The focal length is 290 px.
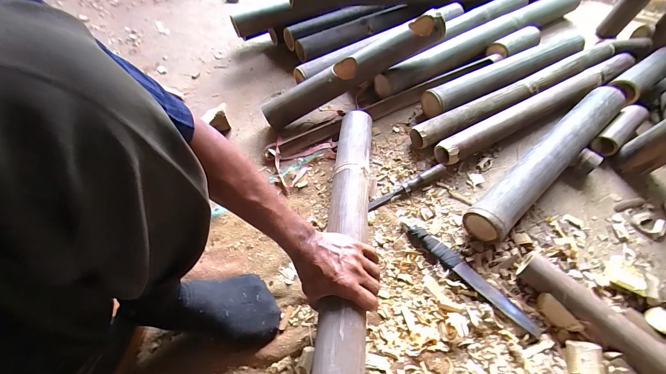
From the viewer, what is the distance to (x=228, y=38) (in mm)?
988

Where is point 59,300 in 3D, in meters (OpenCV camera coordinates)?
(-0.218, 0.091, 0.229)

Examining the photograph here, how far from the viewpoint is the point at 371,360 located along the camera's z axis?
0.463 meters

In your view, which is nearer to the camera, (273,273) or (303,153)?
(273,273)

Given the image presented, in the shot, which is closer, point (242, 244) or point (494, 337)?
point (494, 337)

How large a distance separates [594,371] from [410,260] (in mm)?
299

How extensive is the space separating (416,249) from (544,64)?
63.3cm

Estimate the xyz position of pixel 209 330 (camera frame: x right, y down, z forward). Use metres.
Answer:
(-0.202, 0.235, 0.470)

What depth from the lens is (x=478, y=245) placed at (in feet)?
1.831

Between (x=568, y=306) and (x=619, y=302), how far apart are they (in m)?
0.117

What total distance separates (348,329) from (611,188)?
643 mm

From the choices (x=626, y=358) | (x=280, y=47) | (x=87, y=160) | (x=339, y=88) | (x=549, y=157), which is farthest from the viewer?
(x=280, y=47)

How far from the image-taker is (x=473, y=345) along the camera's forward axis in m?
0.466

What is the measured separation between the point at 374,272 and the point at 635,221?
21.82 inches

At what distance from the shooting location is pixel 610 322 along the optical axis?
0.433m

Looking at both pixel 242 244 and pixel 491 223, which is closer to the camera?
pixel 491 223

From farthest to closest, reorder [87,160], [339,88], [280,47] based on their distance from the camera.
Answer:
[280,47], [339,88], [87,160]

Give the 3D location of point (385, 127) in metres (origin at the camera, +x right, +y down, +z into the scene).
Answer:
(0.134, -0.153, 0.744)

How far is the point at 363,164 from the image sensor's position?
583mm

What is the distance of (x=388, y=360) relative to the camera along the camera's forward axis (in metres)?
0.461

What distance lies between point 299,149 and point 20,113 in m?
0.591

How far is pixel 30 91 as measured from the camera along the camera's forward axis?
12.3 centimetres

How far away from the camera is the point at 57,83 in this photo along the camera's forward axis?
0.426 ft
